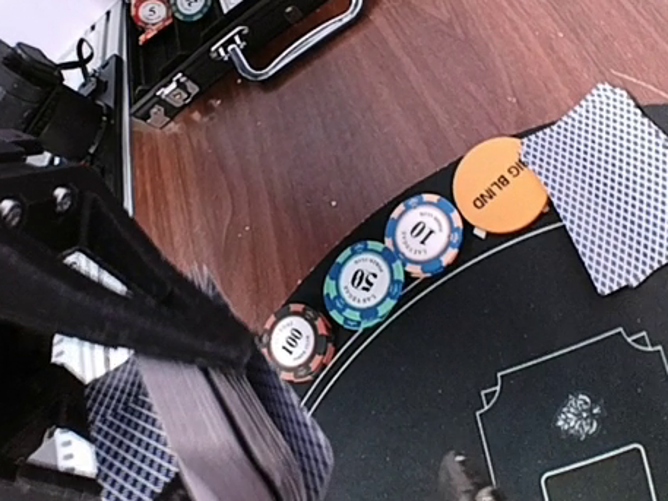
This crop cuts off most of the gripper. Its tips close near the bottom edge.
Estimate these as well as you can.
How far must I push the gripper forward so the fingertips line up with the orange BIG BLIND button (cm)? Tell me briefly.
14.8 centimeters ahead.
Along the gripper frame's vertical axis, how far is the orange BIG BLIND button from where the gripper points (cm)? Tell me briefly.
0.8 centimeters up relative to the gripper axis.
Left or right: which way must the jaws travel to line up with the orange BIG BLIND button? Tell me briefly.
Right for the orange BIG BLIND button.
